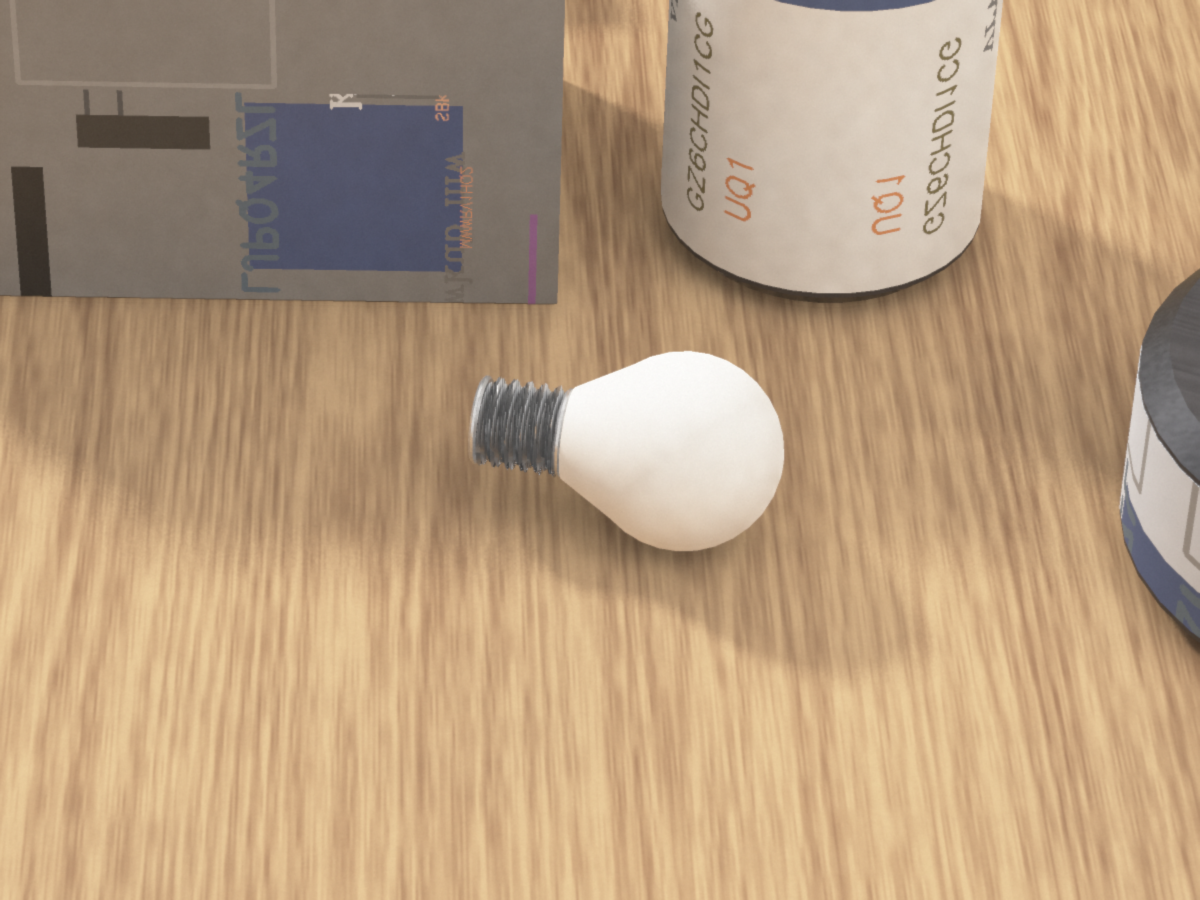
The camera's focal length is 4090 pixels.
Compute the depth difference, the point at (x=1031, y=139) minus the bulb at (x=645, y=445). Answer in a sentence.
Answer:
The gap is 10.7 centimeters.
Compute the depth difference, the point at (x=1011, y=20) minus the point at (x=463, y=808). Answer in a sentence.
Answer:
The gap is 16.2 centimeters.
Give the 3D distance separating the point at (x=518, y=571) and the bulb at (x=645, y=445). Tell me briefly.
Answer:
Roughly 3.0 centimeters.
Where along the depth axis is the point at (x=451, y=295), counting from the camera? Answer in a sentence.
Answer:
The point at (x=451, y=295) sits about 66.0 centimeters away.
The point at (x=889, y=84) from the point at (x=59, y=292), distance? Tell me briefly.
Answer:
13.8 centimeters
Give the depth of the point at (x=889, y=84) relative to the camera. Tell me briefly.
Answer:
Close to 63.4 centimeters.
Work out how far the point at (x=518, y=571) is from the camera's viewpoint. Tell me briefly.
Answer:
About 61.0 centimeters.
